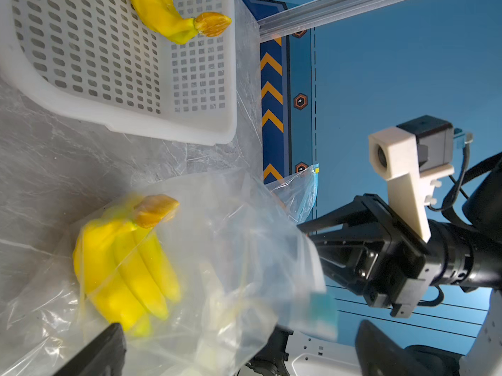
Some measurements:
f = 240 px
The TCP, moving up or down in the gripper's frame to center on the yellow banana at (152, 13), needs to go 14.8 centimeters up.
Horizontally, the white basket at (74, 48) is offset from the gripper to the left.
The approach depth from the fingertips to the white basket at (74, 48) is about 21.9 centimeters.
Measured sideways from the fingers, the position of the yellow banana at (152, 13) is 11.0 centimeters left.
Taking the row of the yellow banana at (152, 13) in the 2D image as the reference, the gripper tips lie below it.
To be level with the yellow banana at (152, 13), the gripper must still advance 29.3 centimeters.
